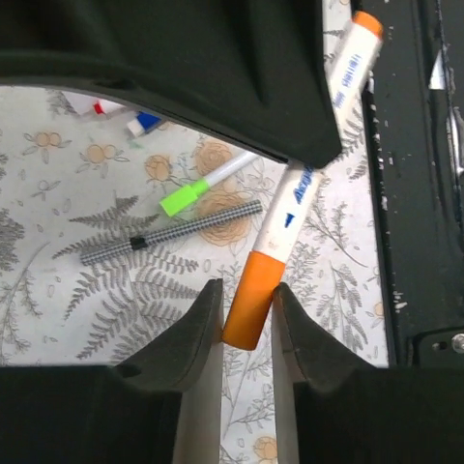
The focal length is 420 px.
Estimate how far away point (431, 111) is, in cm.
32.0
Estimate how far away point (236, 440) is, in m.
0.303
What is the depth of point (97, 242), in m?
0.290
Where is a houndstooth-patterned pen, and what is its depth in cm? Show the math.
Pixel: (249, 208)
Edge pixels: (81, 260), (261, 204)
Apparent size = sqrt((261 - 81)^2 + (260 - 204)^2) = 189 px
Actual size ≈ 13.1 cm
Depth = focal length * actual size / apparent size = 420 * 13.1 / 189 = 29.1 cm
